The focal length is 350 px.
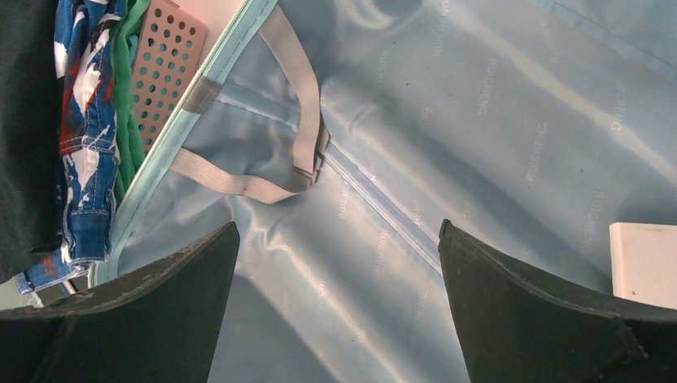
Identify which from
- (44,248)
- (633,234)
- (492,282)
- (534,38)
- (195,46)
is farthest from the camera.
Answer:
(195,46)

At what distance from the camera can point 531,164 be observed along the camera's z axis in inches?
10.62

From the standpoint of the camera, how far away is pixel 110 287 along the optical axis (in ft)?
0.272

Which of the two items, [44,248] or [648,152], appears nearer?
[648,152]

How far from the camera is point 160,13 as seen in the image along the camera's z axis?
1.165 feet

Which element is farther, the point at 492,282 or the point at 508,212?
the point at 508,212

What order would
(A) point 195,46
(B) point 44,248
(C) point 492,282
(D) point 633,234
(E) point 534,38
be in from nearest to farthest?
(C) point 492,282
(D) point 633,234
(E) point 534,38
(B) point 44,248
(A) point 195,46

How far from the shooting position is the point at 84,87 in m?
0.290

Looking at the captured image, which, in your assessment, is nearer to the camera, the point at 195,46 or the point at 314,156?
the point at 314,156

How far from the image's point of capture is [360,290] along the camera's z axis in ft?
1.051

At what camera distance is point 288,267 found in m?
0.345

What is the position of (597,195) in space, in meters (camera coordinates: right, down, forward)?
(0.187, 0.003, 0.252)

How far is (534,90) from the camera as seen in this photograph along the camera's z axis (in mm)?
268

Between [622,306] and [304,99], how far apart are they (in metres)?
0.290

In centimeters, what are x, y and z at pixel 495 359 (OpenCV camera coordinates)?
(4.3, 4.6, 9.5)

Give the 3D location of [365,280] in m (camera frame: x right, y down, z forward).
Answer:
(0.025, 0.080, 0.320)

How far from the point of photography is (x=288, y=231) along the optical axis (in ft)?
1.122

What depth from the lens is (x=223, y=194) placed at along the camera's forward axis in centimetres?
35.6

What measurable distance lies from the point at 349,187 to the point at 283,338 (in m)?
0.165

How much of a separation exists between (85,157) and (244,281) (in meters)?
0.185

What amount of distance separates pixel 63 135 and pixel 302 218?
0.210 m

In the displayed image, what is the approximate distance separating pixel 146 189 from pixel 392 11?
0.850 ft

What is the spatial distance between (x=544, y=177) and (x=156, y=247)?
1.154ft
